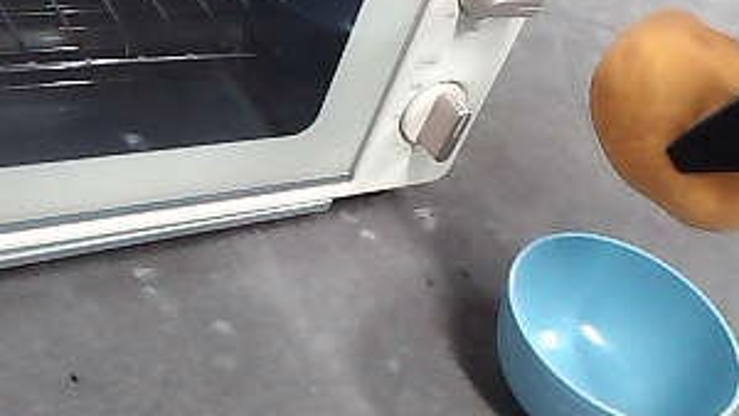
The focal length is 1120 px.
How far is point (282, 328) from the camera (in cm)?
51.2
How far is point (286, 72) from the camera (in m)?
0.47
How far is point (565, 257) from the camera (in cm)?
55.4
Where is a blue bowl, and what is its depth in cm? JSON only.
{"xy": [621, 358], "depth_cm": 55.7}
